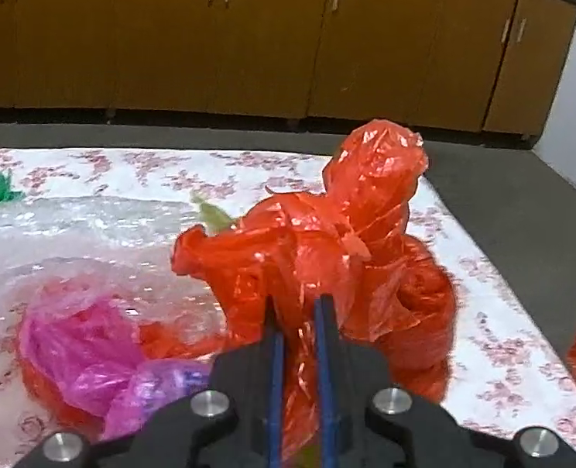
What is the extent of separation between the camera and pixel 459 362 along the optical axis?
309mm

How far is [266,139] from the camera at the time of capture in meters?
1.743

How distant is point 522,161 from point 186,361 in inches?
82.77

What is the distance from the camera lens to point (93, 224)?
0.246 meters

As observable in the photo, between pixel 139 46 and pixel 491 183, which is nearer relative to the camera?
pixel 139 46

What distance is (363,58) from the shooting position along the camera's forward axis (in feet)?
5.508

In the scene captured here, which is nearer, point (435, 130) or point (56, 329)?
point (56, 329)

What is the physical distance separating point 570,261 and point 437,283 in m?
1.359

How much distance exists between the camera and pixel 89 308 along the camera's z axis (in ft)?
0.654

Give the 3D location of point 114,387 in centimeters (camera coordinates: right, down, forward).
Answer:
(-7.4, 6.7, 18.8)

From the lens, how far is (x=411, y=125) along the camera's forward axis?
76.40 inches

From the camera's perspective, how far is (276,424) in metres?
0.076

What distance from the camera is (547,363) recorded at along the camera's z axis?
1.018 feet

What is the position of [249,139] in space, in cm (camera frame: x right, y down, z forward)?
(-14.2, -34.5, 172.7)

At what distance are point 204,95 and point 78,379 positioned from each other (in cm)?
159.8

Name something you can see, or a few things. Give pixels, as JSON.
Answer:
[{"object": "crumpled red plastic bag", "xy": [303, 255]}]

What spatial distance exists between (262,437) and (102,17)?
1673mm

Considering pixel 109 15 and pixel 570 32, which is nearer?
pixel 109 15
